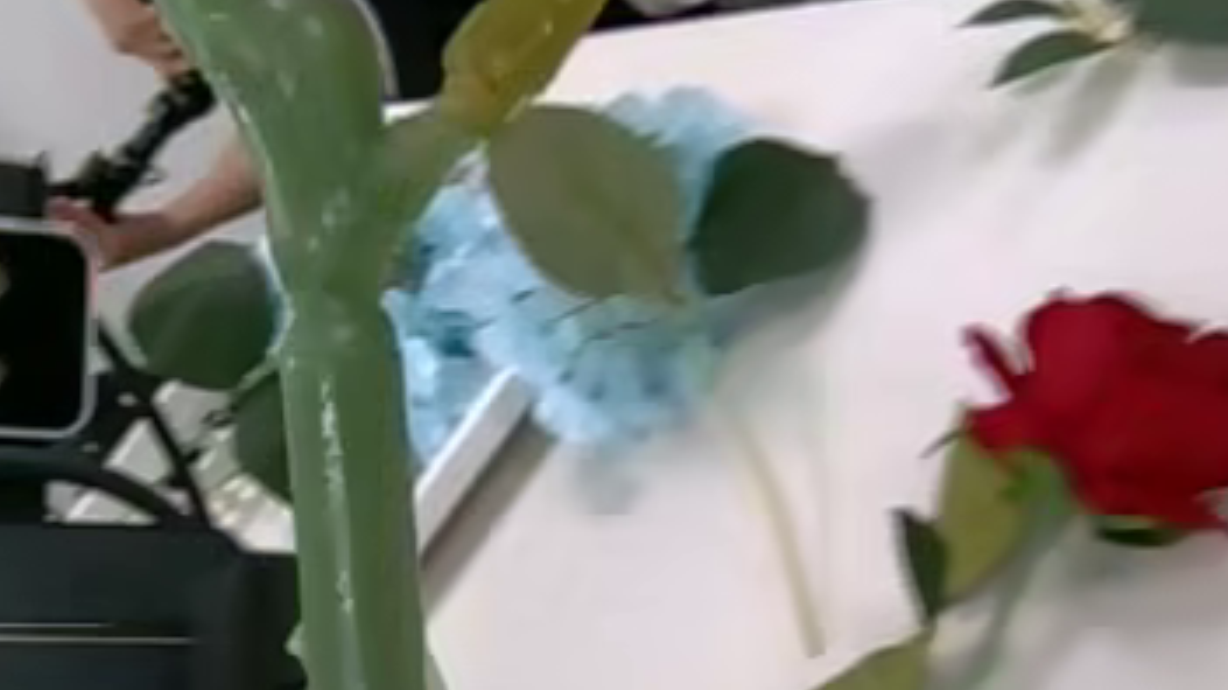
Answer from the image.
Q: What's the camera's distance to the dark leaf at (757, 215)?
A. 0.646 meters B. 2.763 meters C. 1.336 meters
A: A. 0.646 meters
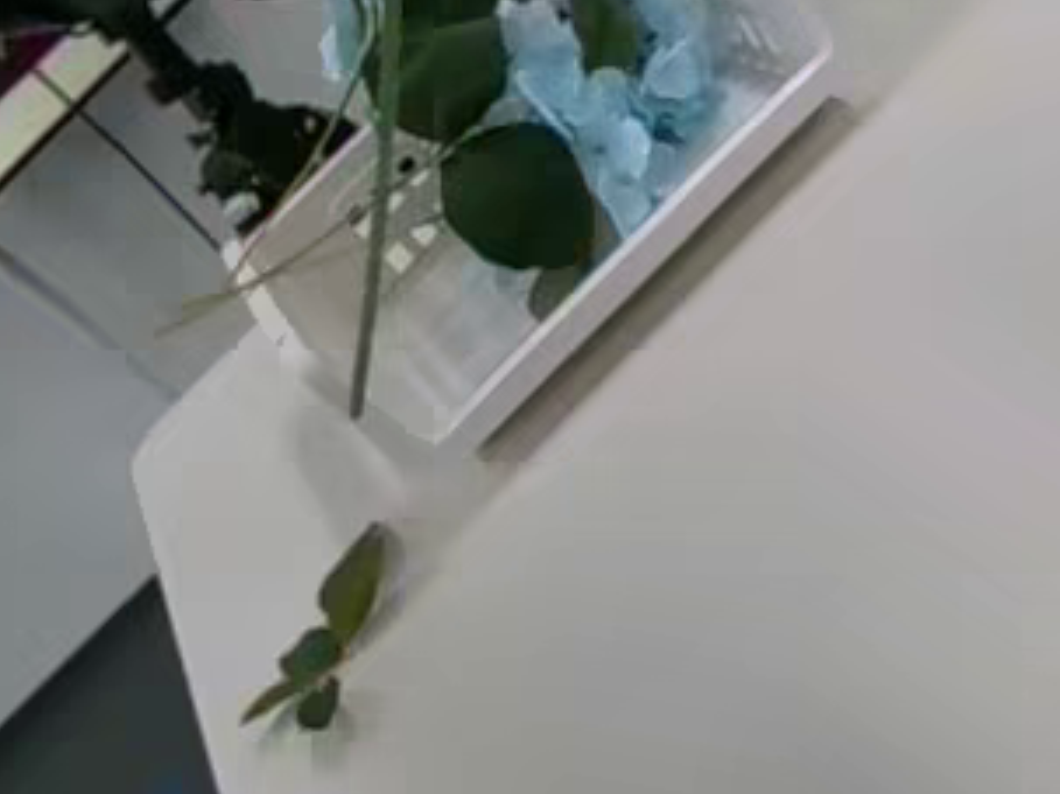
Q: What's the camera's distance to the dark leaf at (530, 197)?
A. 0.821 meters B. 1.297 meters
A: A. 0.821 meters
